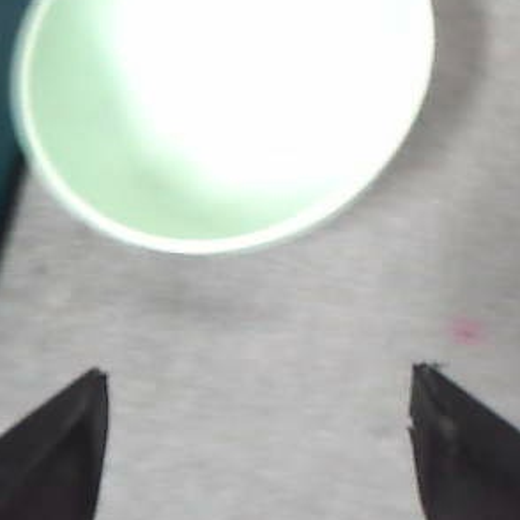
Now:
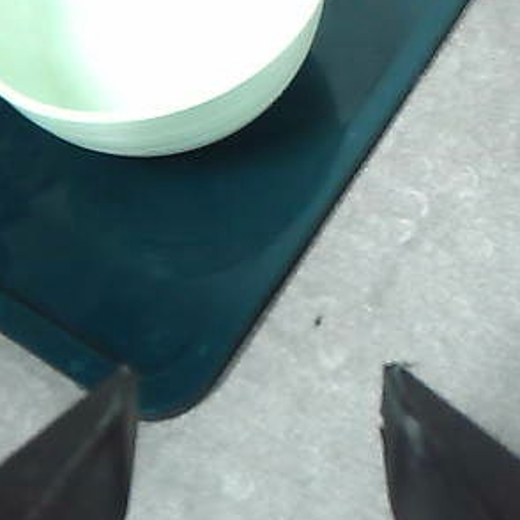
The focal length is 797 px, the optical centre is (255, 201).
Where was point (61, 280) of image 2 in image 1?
out of view
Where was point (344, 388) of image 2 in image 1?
[76, 318]
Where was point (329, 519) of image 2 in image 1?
hidden
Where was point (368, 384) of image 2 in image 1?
[95, 307]
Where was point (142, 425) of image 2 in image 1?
out of view
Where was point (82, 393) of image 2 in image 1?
out of view
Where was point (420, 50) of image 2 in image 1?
out of view
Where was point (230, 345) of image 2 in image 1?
out of view
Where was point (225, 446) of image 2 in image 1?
out of view
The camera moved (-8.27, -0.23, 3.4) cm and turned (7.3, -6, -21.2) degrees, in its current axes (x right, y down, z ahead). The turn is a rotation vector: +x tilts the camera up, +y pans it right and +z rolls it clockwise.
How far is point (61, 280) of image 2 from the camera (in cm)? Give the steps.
Same point in image 1: out of view, so can't triangulate
Estimated depth ≈ 28.9 cm
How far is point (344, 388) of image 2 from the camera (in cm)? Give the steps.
Same point in image 1: (76, 318)
Lens distortion: small
Without the rotation = (76, 318) rotated by (-7.3, 6, 21.2) degrees = (109, 360)
Parallax in x = 109 − 344 = -235 px
Pixels from centre = 109 − 255 = -146 px
Depth = (focal length × move right − pixels from centre × move ahead) / parallax = (797 × (-8.27) − (-146) × 3.4) / (-235) = (-6591.19 − (-496.4)) / (-235) = -6094.79 / (-235) = 25.9 cm
